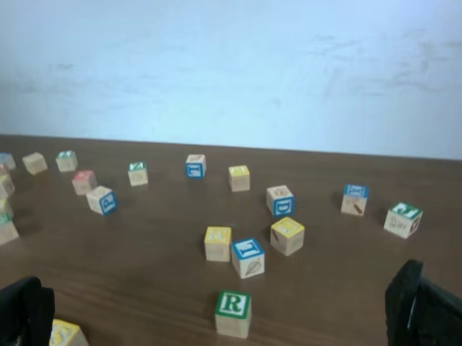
Tell me if the yellow-faced cube near (x=219, y=233) is wider than 0.6 in. Answer: yes
What's the range from the camera to the yellow-faced cube near (x=219, y=233), in inches? A rough figure will do. Digits only. Answer: 16
